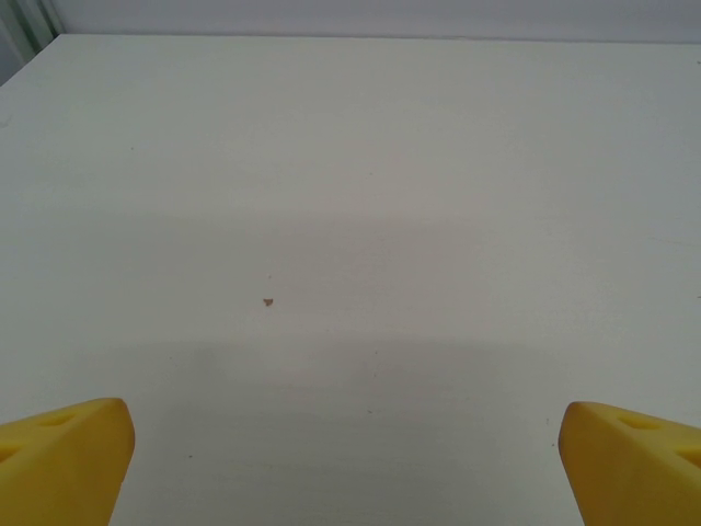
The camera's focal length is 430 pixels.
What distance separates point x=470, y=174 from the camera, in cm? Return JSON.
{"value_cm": 27.0}

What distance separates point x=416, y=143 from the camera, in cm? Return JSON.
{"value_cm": 29.3}

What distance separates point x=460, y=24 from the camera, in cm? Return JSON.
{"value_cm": 39.7}

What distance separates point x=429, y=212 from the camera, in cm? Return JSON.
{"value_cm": 24.8}

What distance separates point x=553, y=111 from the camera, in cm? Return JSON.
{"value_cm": 31.8}

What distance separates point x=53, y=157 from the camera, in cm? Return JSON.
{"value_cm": 28.3}

